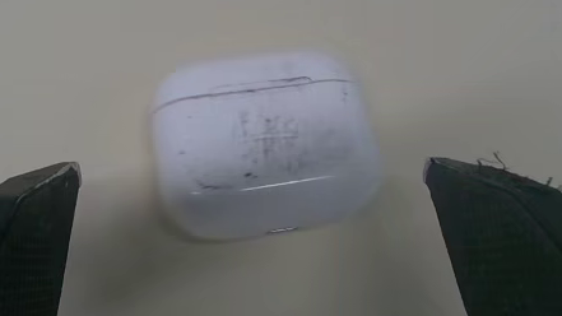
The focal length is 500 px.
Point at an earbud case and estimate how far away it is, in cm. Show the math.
Location: (263, 144)
Edges: (155, 158), (372, 131)
Span in pixels = √((372 - 155)² + (158 - 131)²) = 219 px
Physical span ≈ 4.6 cm
Depth = focal length × physical span / span in pixels = 500 × 4.6 / 219 = 10.5 cm
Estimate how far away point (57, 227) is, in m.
0.088
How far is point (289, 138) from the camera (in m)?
0.101
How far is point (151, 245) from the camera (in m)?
0.111
